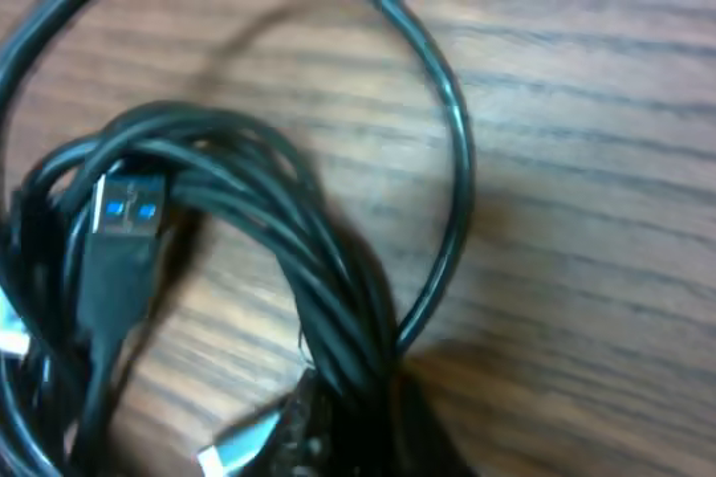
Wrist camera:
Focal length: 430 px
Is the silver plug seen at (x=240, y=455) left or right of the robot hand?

Relative to the end effector, the silver plug seen at (x=240, y=455) falls on the left.

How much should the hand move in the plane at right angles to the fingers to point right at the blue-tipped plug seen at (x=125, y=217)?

For the TCP to aim directly at the blue-tipped plug seen at (x=125, y=217), the required in-plane correction is 5.8 centimetres to the left and 3.4 centimetres up.

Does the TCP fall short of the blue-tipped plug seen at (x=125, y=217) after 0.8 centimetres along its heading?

Yes.

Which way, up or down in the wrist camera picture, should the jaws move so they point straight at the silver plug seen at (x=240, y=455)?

For the fingers to point right at the silver plug seen at (x=240, y=455), the wrist-cam view says move down.

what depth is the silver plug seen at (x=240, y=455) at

Judging by eye, the silver plug seen at (x=240, y=455) is 11.0 centimetres from the camera.

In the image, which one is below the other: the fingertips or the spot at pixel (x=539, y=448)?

In the image, the spot at pixel (x=539, y=448) is below the fingertips.

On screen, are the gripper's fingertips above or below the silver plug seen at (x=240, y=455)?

The gripper's fingertips appear above the silver plug seen at (x=240, y=455) in the image.

